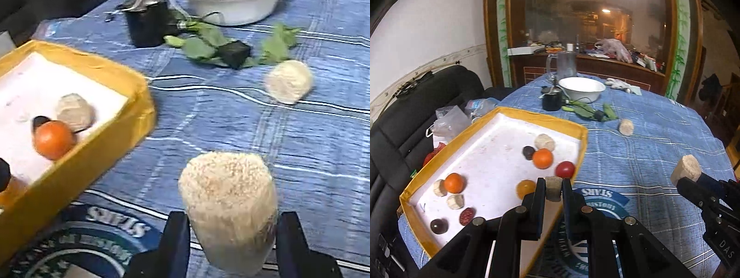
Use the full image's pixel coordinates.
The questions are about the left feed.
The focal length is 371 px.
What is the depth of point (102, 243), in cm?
22.2
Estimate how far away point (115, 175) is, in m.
0.267
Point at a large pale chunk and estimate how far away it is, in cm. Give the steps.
Location: (229, 209)
Edges: (190, 225), (277, 198)
Size in the image = sqrt((277 - 190)**2 + (225 - 198)**2) = 91 px
True size ~ 2.8 cm
Distance = focal length * true size / size in the image = 371 * 2.8 / 91 = 11.4 cm
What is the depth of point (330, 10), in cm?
44.6
